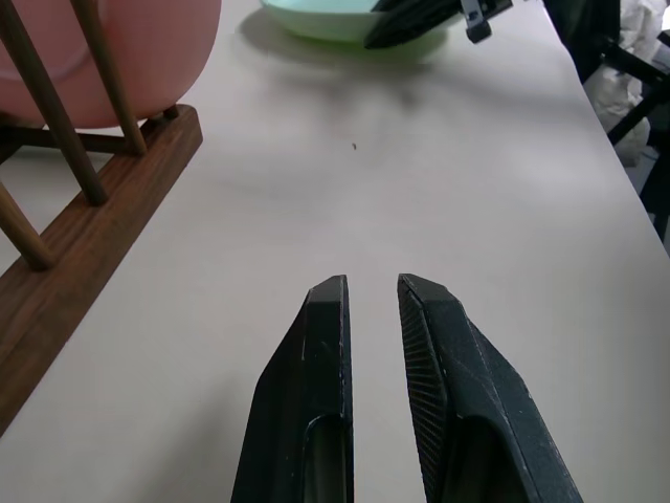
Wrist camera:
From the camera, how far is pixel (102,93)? 7.3 in
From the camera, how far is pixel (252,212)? 8.2 in
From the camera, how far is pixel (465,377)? 2.5 in
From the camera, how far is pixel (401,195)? 8.6 in
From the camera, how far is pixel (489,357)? 2.7 in
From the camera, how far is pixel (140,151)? 7.9 in
